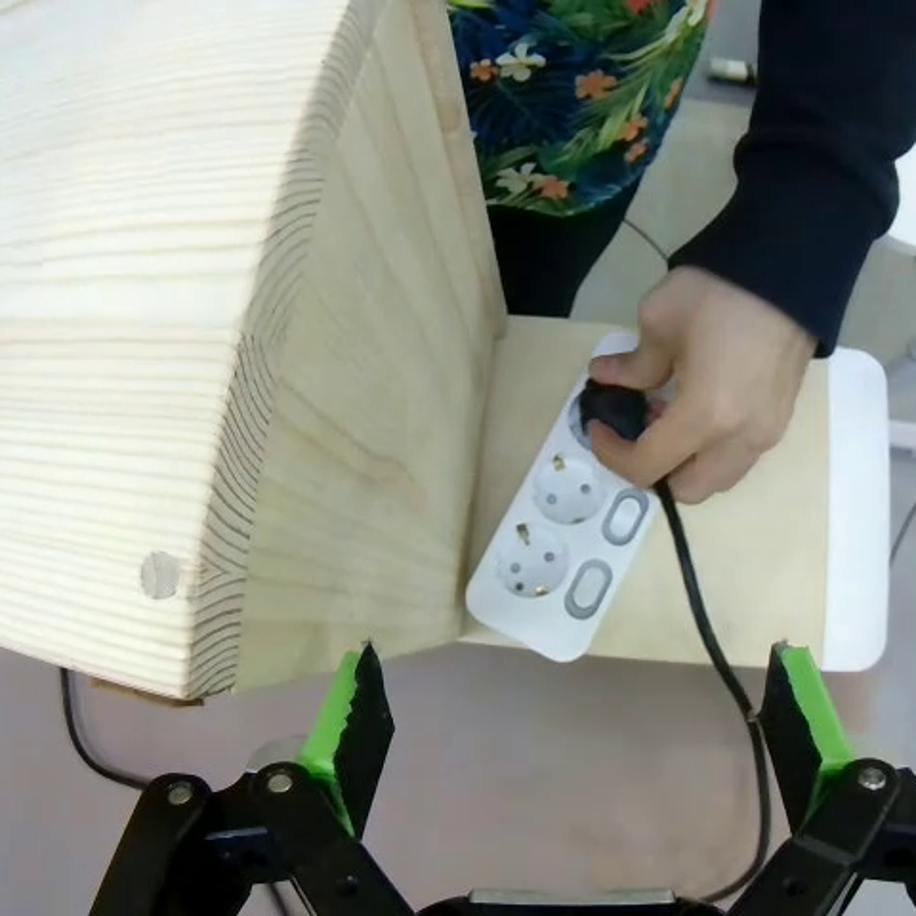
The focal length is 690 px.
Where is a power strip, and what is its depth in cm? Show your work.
Pixel: (575, 523)
Edges: (520, 491), (637, 552)
Span in pixels = sqrt((637 - 520)**2 + (552 - 491)**2) = 132 px
Real span ~ 6.9 cm
Depth = focal length * real span / span in pixels = 690 * 6.9 / 132 = 36.1 cm
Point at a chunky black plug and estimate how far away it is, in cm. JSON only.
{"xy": [613, 405], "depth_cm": 34.8}
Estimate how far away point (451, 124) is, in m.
0.23
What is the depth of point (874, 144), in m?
0.28
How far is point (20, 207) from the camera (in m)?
0.12
